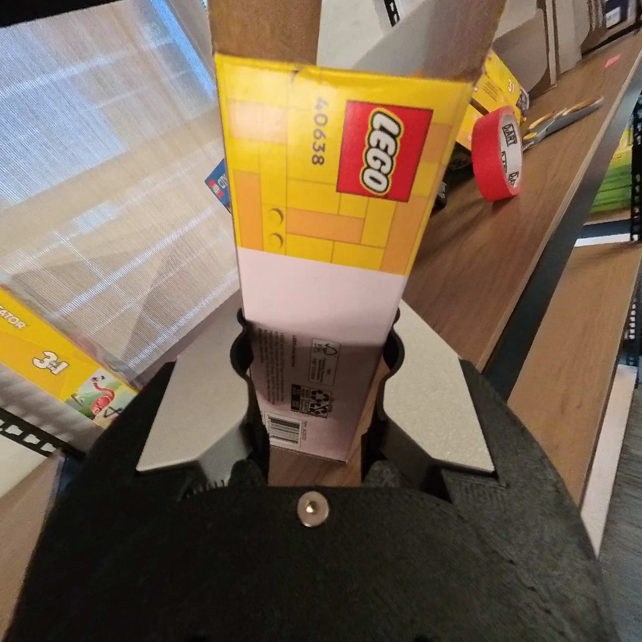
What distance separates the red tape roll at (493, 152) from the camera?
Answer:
282 millimeters
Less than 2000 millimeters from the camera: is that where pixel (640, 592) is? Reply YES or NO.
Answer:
YES
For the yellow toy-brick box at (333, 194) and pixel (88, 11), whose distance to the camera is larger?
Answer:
Pixel (88, 11)
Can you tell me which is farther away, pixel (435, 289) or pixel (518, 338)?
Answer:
Pixel (435, 289)
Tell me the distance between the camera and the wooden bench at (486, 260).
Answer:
260 millimeters
